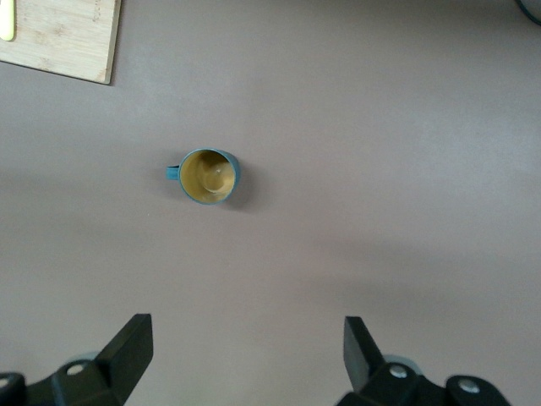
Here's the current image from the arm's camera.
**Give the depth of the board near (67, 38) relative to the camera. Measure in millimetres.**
515 mm

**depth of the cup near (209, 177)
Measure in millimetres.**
556 mm

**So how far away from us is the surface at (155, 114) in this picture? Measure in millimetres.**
545 mm

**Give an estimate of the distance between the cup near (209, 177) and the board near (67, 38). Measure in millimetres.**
311 mm

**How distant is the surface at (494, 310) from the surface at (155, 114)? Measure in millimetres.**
691 mm

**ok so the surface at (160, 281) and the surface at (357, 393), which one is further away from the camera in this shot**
the surface at (160, 281)

